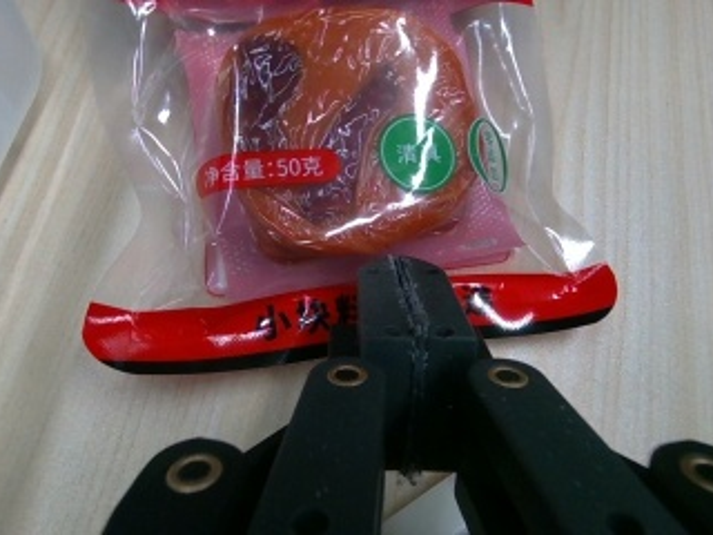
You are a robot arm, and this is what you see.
Q1. I want to know how far the surface at <689, 388> is from the camera.
A1. Looks like 114 mm.

Q2. I'm trying to tell which is farther from the camera, the surface at <43, 498> or the surface at <511, 406>.
A2. It's the surface at <43, 498>.

Q3. What is the distance between the camera and the surface at <3, 362>?
A3. About 102 mm from the camera.

Q4. Compute the norm of the vector from the surface at <511, 406> to the surface at <651, 324>.
A4. I'd say 78 mm.

Q5. Camera distance of the surface at <671, 203>?
A5. That's 133 mm.

Q6. Can you tell me which is farther away, the surface at <355, 464> or the surface at <651, 324>?
A6. The surface at <651, 324> is farther.

Q7. From the surface at <43, 498>, how far is the surface at <3, 362>?
A7. Approximately 30 mm.

